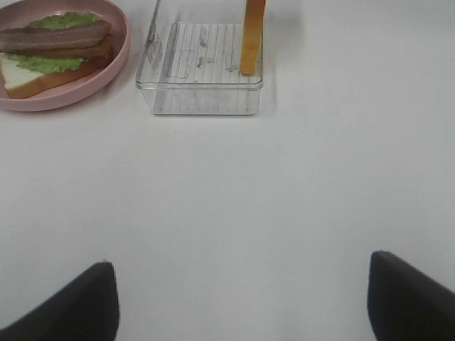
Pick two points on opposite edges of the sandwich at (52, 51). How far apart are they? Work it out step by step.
True size ≈ 13.0 cm
Endpoints: (0, 68), (110, 34)
Size in the image = √((110 − 0)² + (68 − 34)²) = 115 px
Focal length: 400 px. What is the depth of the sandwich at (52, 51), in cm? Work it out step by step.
Depth = focal length × true size / size in the image = 400 × 13.0 / 115 = 45.2 cm
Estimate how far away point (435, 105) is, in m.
0.446
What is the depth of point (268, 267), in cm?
34.5
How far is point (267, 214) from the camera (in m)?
0.374
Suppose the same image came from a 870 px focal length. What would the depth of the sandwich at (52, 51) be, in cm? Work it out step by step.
Depth = focal length × true size / size in the image = 870 × 13.0 / 115 = 98.3 cm
